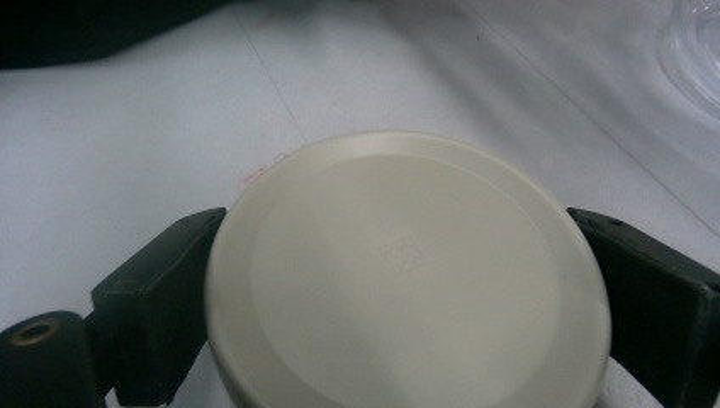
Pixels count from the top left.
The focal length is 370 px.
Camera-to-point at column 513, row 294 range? 7.0 cm.
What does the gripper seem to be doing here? It seems to be grasping a round, cream-colored object, either to pick it up or to set it down.
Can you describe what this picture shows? A round, cream-colored object with a small embossed square mark sits between two black gripper fingers above a white surface, with part of a clear, round item at the upper right.
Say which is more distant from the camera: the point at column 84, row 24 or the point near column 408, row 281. The point at column 84, row 24.
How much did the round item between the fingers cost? The photo doesn't show its price, so I can't tell.
